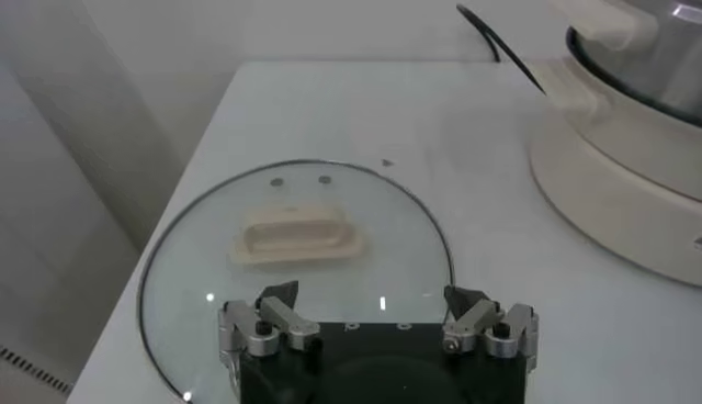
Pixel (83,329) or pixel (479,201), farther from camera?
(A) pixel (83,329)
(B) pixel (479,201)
(A) pixel (83,329)
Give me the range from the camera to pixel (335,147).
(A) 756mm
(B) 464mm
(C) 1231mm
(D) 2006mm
(B) 464mm
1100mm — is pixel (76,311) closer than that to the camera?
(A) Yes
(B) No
(A) Yes
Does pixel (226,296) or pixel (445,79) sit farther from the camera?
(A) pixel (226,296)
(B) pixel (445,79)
(B) pixel (445,79)
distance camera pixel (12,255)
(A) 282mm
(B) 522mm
(B) 522mm
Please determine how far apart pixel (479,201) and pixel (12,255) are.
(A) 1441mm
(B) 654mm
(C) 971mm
(B) 654mm
